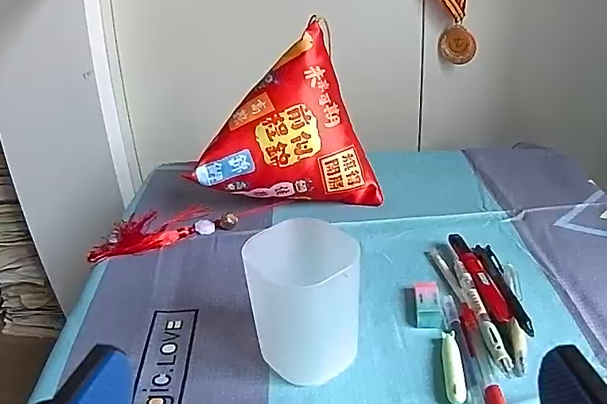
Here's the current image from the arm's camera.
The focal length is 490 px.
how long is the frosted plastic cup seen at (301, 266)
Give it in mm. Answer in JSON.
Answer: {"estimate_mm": 117}
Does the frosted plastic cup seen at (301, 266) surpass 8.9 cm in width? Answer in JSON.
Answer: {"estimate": false}
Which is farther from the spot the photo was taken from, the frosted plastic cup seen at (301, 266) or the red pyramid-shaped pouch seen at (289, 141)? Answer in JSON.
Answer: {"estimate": "red pyramid-shaped pouch"}
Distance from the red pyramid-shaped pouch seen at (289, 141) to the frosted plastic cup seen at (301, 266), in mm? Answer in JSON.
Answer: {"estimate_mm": 176}
